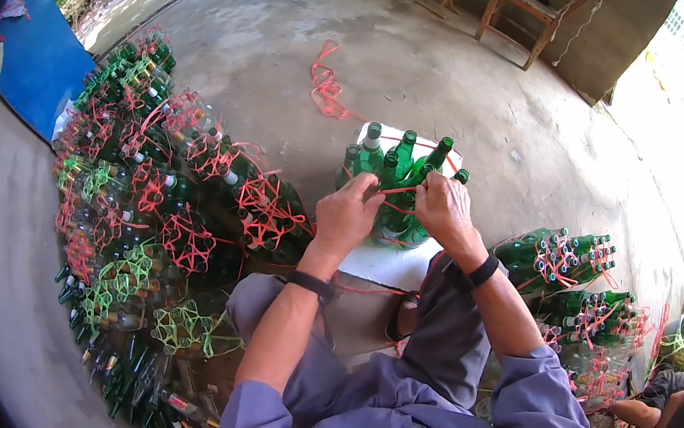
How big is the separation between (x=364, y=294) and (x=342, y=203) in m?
0.519

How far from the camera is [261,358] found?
304mm

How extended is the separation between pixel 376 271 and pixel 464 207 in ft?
1.136

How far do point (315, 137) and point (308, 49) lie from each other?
604 mm

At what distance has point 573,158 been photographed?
1036 millimetres

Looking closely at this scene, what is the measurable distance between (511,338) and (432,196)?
23.4cm

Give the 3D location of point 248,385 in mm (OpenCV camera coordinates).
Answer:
(-122, 222, 272)

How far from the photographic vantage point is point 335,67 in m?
1.152

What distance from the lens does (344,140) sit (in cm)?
101.1

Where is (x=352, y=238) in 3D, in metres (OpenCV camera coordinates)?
(0.015, 0.037, 0.390)

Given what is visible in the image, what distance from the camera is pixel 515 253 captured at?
73.6cm

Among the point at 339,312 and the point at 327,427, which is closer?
the point at 327,427

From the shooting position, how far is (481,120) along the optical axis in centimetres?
106.2

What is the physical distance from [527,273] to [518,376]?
570 millimetres

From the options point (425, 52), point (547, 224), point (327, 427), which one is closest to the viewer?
point (327, 427)

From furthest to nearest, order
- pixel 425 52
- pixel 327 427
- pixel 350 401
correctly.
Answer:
pixel 425 52 > pixel 350 401 > pixel 327 427

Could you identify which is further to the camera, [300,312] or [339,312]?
[339,312]

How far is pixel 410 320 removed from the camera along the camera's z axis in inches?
29.45

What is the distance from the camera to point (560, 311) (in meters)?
0.642

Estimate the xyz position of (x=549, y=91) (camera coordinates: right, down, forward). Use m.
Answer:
(1.350, -0.791, 1.173)

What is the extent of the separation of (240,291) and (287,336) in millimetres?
112

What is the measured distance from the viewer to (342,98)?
1083 millimetres

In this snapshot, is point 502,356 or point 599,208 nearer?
point 502,356
